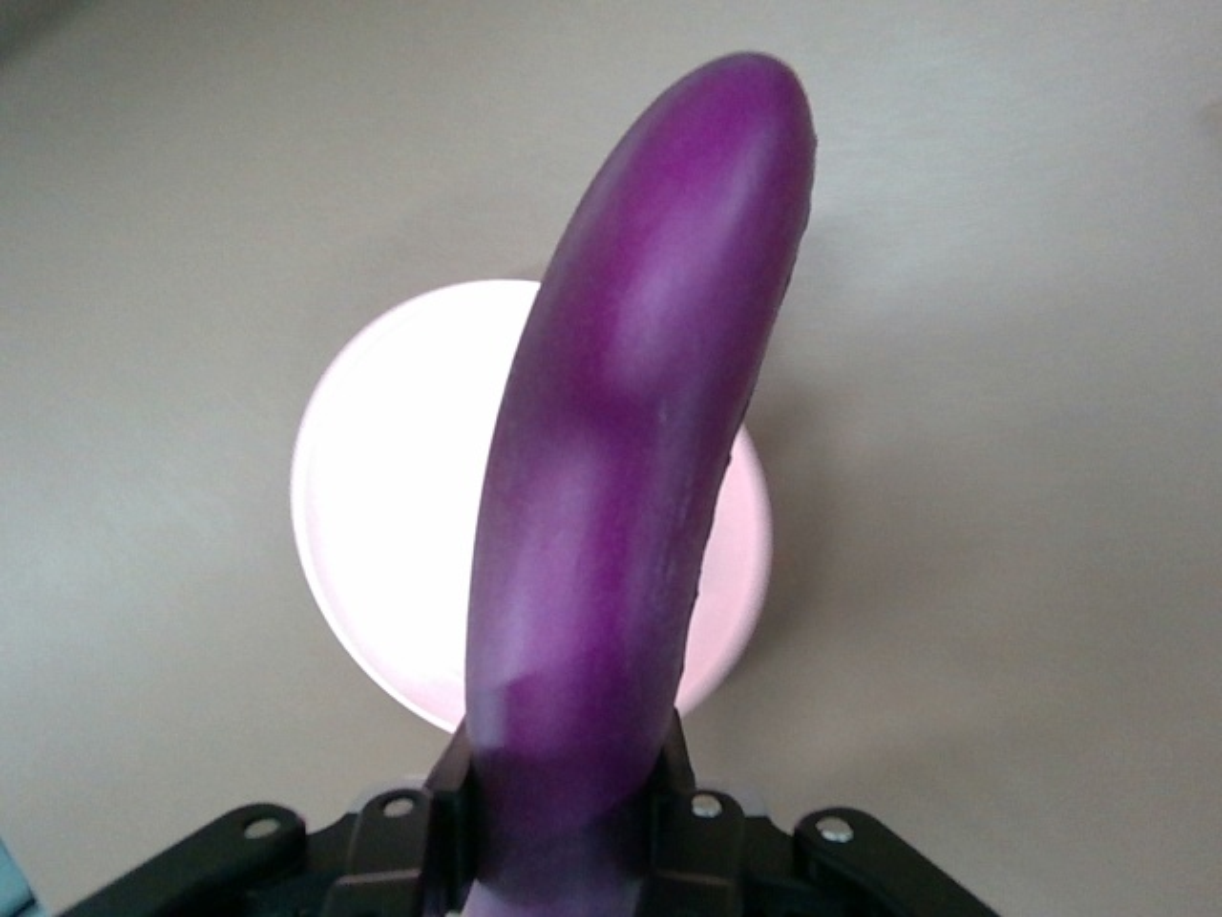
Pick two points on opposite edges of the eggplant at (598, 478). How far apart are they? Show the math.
Actual span ≈ 3.4 cm
Edges: (491, 451), (713, 508)
Span in the image = √((713 − 491)² + (508 − 451)²) = 229 px
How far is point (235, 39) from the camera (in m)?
0.302
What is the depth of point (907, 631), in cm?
30.1
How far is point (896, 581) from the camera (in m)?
0.298
